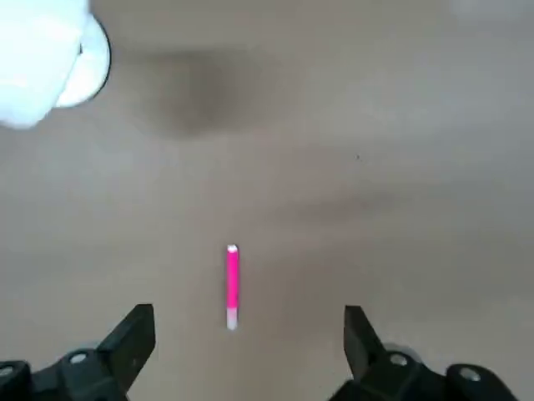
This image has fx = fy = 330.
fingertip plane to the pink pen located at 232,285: 32.5 cm
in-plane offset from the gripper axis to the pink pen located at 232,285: left by 5.2 cm / down by 11.3 cm
